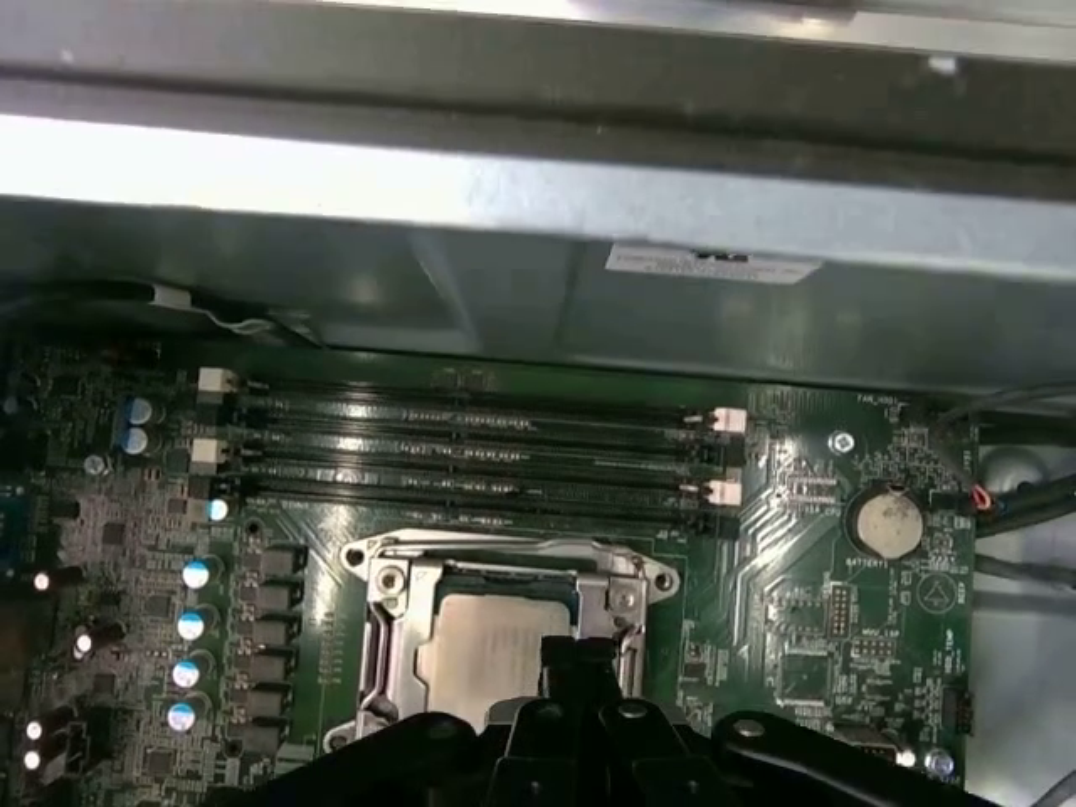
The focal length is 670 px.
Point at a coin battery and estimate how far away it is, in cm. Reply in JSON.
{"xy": [886, 525], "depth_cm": 19.8}
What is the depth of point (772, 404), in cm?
20.6
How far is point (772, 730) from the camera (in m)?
0.106
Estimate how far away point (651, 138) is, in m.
0.058
